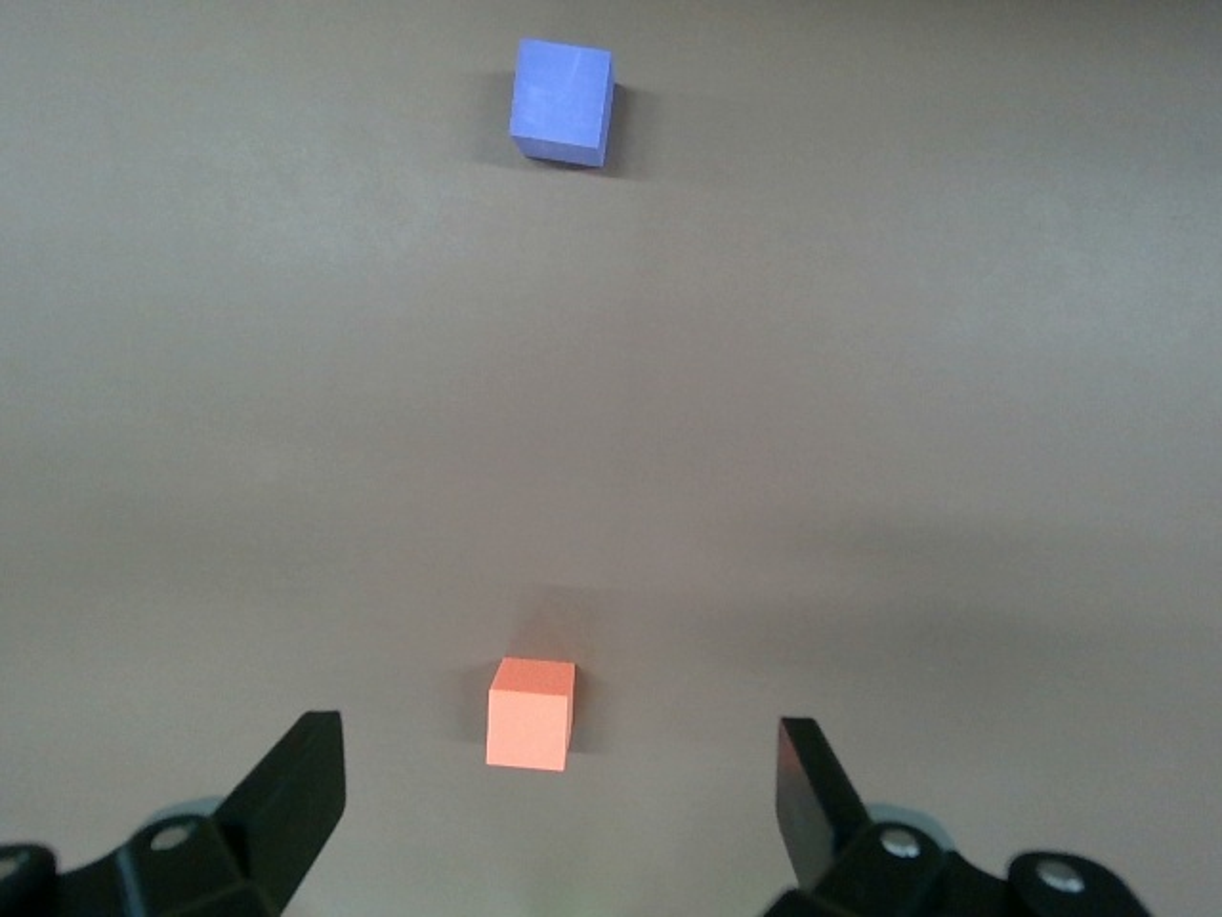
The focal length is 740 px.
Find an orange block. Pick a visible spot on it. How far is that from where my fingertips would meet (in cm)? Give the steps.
Where the fingertips would meet: at (567, 730), depth ≈ 16.4 cm
Orange block: at (533, 711), depth ≈ 56.1 cm
Forward = object depth − fingertip depth = 56.1 − 16.4 = 39.7 cm
Right of the fingertips ≈ -5.2 cm
Down from the fingertips ≈ 13.0 cm
Distance = √(forward² + right² + down²) = √(39.7² + (-5.2)² + 13.0²) = 42.1 cm
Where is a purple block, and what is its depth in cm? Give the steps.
Position in the image: (564, 104)
Opposite edges: (513, 97), (612, 109)
Apparent size = √((612 − 513)² + (109 − 97)²) = 100 px
Physical size ≈ 6.5 cm
Depth = focal length × physical size / apparent size = 740 × 6.5 / 100 = 48.1 cm
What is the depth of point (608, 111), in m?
0.510
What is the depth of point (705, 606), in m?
0.603
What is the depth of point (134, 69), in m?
0.539
